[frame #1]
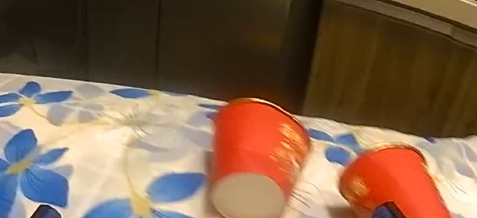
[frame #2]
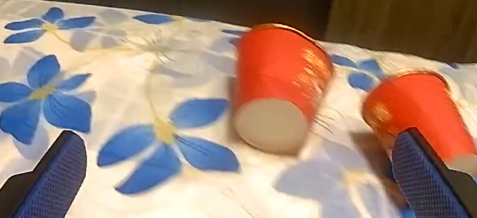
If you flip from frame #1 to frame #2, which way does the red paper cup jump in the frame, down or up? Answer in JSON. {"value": "up"}
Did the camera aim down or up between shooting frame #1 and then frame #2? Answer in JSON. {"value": "down"}
